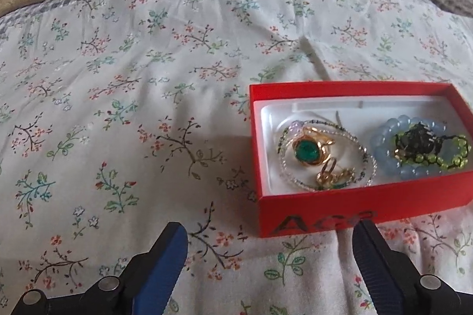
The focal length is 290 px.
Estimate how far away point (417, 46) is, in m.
0.40
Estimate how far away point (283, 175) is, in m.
0.18
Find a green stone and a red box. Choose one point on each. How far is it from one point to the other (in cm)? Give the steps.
Green stone: at (307, 151), depth ≈ 18.1 cm
Red box: at (335, 209), depth ≈ 16.7 cm
Offset across the image ≈ 3.8 cm
Depth offset = 18.1 - 16.7 = 1.4 cm
Distance = sqrt(offset across the image^2 + depth offset^2) = sqrt(3.8^2 + 1.4^2) = 4.0 cm
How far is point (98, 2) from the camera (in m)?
0.35
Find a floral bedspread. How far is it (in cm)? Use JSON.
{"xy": [106, 124], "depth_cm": 23.5}
